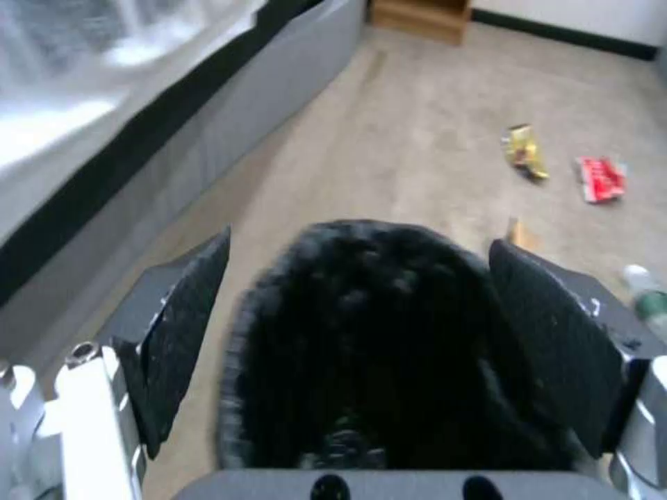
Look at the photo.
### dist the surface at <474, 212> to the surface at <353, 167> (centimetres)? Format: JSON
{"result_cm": 30.7}

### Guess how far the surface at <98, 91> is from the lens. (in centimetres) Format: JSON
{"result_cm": 34.0}

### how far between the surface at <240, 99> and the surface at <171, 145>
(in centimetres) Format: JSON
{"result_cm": 20.3}

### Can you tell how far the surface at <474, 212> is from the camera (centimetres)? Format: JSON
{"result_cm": 80.3}

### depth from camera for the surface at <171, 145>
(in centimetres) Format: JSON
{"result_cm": 61.6}

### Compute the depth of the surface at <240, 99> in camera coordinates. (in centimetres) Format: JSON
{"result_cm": 76.3}

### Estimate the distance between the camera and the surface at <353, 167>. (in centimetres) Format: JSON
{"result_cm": 86.9}

